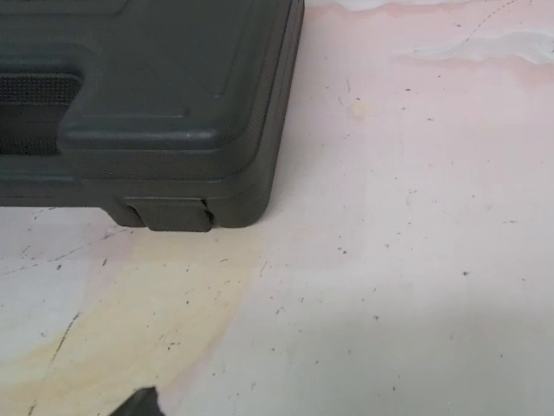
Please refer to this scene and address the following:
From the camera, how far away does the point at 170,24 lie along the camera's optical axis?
20.1cm

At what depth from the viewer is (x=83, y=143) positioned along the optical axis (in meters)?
0.172

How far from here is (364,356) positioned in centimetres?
16.8

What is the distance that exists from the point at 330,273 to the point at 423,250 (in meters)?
0.045

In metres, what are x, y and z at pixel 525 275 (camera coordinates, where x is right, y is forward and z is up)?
(0.112, 0.171, -0.029)

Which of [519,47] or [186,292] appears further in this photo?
[519,47]

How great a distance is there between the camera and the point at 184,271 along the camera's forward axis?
8.01 inches

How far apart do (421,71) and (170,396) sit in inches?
8.51

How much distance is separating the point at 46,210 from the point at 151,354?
9.9cm

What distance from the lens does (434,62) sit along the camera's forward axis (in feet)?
0.850

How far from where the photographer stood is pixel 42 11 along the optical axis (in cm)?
21.9

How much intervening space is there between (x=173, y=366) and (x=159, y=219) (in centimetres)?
5.9

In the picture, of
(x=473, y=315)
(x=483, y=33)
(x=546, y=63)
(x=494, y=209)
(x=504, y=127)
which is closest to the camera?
(x=473, y=315)

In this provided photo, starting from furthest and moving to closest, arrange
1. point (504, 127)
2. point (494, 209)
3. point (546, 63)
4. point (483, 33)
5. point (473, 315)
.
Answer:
point (483, 33) > point (546, 63) > point (504, 127) > point (494, 209) > point (473, 315)

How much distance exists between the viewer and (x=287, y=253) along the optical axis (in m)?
0.199

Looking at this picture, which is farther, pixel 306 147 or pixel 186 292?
pixel 306 147

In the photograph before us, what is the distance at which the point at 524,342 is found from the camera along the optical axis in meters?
0.157

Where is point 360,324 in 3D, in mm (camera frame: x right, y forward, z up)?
(37, 174, -45)

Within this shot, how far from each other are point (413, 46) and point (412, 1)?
0.192 ft

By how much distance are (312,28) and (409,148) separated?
132mm

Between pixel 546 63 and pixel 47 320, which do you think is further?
pixel 546 63

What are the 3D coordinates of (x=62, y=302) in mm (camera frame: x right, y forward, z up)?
(-89, 206, -37)

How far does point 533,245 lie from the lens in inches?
7.02
